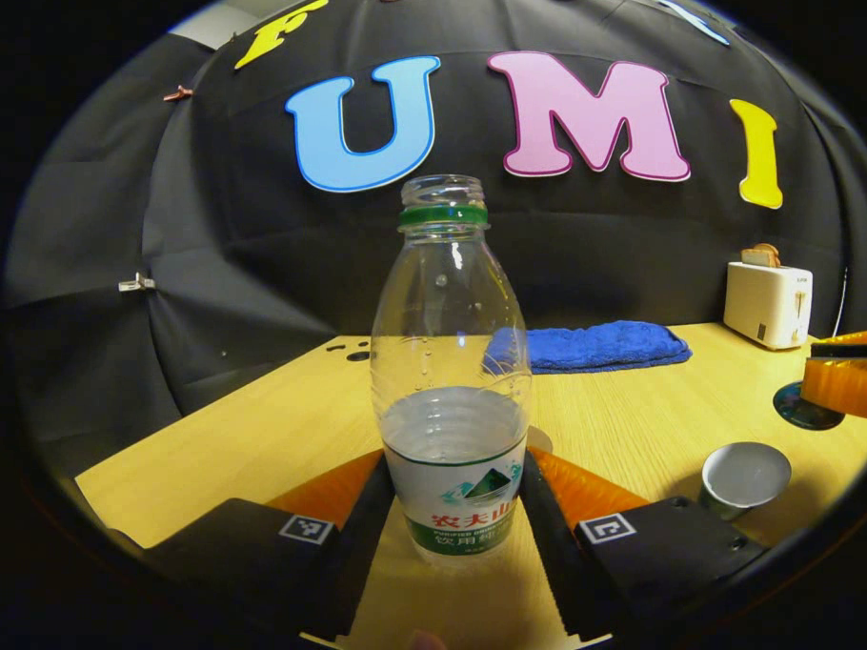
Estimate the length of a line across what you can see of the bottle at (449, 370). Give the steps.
True size ~ 5.2 cm
Edges: (372, 377), (527, 364)
Size in pixels = sqrt((527 - 372)**2 + (377 - 364)**2) = 156 px
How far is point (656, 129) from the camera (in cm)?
37.7
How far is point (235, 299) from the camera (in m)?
0.595
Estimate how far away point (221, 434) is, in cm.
28.7
